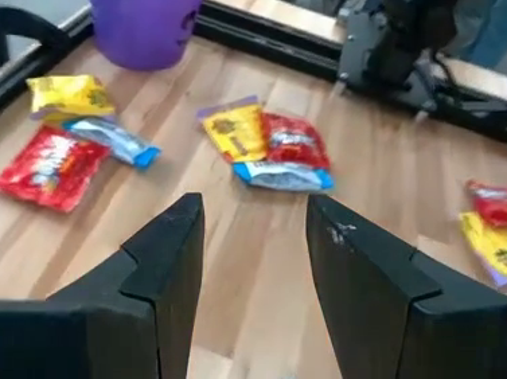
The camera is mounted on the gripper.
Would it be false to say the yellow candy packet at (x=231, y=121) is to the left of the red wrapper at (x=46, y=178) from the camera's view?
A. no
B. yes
B.
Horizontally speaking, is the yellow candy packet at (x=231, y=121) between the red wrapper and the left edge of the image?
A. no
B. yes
A.
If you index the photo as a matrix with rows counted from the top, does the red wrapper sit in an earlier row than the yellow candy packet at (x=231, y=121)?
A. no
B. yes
A.
